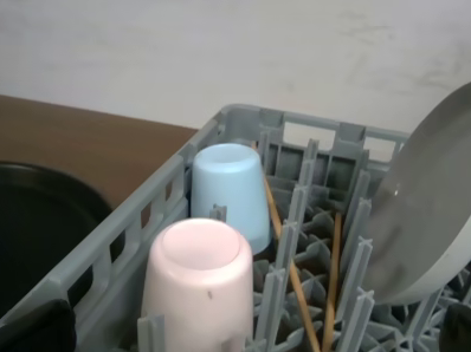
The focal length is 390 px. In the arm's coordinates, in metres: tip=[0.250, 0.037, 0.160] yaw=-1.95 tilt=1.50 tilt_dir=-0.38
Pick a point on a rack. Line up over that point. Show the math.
Rack: pixel (107, 266)
Where the gripper would land: below the image
Gap right in the image ≈ -0.085 m
Gap up in the image ≈ 0.117 m
Image right, in the arm's axes = (cos(yaw), sin(yaw)) = (cos(-1.95), sin(-1.95)) = (-0.370, -0.929)
Image up, in the arm's axes = (-sin(yaw), cos(yaw)) = (0.929, -0.370)
Move = gap right · image right + gap up · image up = -0.085 · (-0.370, -0.929) + 0.117 · (0.929, -0.370) = (0.140, 0.036) m
Goal = tip + move = (0.250, 0.037) + (0.140, 0.036) = (0.390, 0.073) m
Length of the move = √(0.140² + 0.036²) = 0.145 m
Lined up to begin with (within 0.02 m)? 0.145 ≥ 0.02, so no
